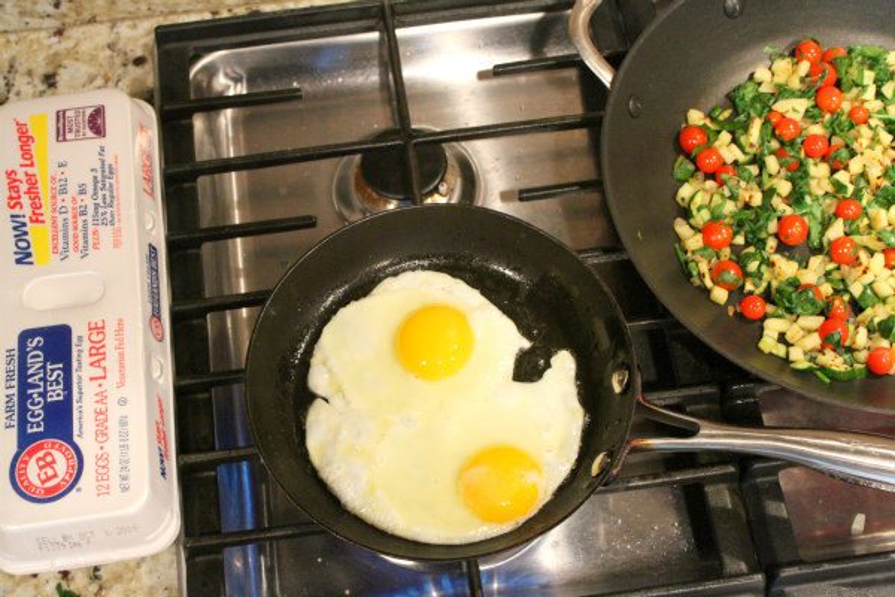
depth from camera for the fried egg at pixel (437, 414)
28.5 inches

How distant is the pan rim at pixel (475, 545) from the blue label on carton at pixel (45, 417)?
9.7 inches

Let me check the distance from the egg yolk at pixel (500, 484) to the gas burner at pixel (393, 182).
8.3 inches

